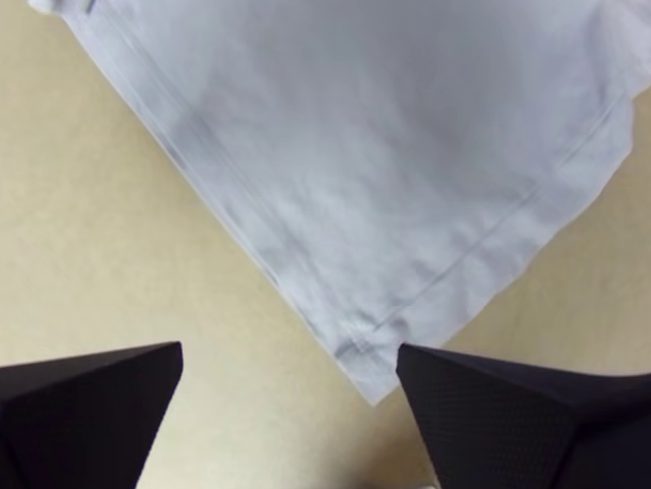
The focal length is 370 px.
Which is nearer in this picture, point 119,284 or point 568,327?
point 119,284

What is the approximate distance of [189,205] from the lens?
174 millimetres

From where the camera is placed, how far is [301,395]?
0.613 feet

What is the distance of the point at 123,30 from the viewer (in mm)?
161

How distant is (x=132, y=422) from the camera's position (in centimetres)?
7.0

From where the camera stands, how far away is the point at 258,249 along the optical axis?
178 millimetres

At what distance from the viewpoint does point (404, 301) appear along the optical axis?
0.187 meters

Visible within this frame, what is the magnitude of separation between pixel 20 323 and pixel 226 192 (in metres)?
0.160

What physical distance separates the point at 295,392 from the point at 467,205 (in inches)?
5.29

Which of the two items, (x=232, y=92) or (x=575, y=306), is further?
(x=575, y=306)

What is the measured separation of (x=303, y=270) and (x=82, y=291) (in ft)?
0.406

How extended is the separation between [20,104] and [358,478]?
0.316 metres

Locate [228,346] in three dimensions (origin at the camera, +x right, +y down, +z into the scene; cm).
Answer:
(-5.0, 5.2, 18.1)

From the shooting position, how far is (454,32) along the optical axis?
0.177m

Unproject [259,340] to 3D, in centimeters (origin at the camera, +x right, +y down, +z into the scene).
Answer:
(-3.3, 4.9, 18.2)

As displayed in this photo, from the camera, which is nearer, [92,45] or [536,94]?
[92,45]

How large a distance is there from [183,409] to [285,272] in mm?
99

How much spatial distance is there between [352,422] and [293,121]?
0.537 ft

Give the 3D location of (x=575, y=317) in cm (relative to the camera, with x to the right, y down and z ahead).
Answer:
(16.5, 4.5, 19.8)

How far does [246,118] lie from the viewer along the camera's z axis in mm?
172

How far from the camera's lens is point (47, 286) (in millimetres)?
170
